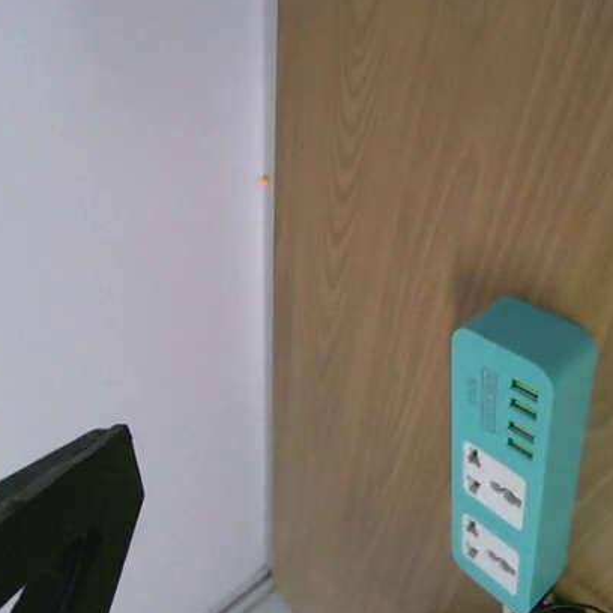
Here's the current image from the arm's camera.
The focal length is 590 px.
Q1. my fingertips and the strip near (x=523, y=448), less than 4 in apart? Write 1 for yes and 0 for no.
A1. 0

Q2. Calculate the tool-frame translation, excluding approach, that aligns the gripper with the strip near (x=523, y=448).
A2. right by 2.1 in; down by 4.0 in

